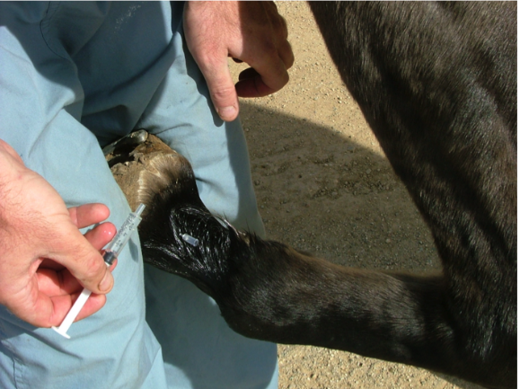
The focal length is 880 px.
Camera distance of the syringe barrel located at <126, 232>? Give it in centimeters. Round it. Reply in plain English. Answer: The distance between the lens and the syringe barrel located at <126, 232> is 72 cm.
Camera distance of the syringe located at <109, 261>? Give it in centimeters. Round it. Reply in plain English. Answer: The distance between the lens and the syringe located at <109, 261> is 69 cm.
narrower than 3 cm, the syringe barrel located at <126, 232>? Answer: Yes
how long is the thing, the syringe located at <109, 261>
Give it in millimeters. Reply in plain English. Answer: Along its longest axis, the syringe located at <109, 261> measures 124 mm.
